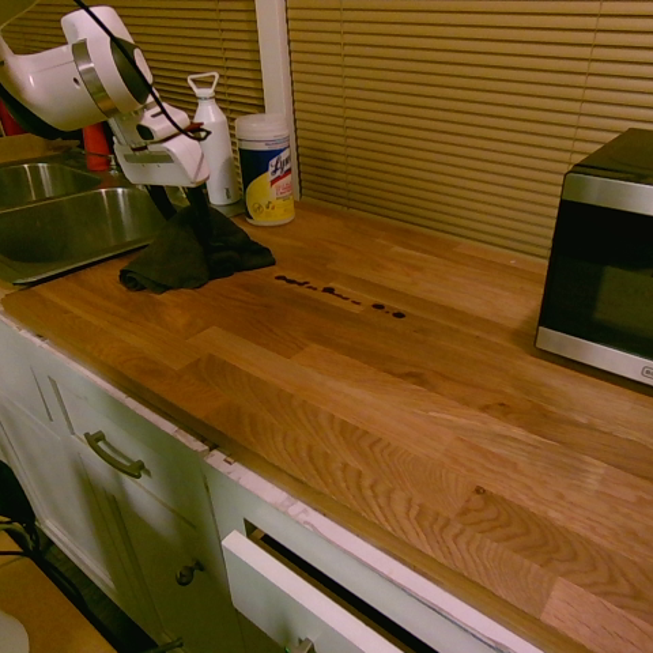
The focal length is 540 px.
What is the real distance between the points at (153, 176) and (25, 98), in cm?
22.8
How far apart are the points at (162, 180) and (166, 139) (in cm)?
9.0
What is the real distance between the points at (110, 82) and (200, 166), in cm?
16.8
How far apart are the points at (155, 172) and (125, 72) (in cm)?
19.5
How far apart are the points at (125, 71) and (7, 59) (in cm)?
12.6
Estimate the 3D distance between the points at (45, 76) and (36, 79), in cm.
1.2
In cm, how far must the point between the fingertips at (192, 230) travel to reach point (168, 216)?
5.0
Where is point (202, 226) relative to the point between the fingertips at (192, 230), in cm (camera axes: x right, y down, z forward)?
3.1, 0.1, -4.4
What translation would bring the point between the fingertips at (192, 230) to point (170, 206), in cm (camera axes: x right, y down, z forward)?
-3.9, -4.3, 0.2
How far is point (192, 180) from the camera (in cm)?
81.6
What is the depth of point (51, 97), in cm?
67.5
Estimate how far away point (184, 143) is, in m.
0.799
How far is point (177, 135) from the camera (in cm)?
80.0
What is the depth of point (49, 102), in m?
0.678
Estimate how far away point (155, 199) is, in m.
0.932
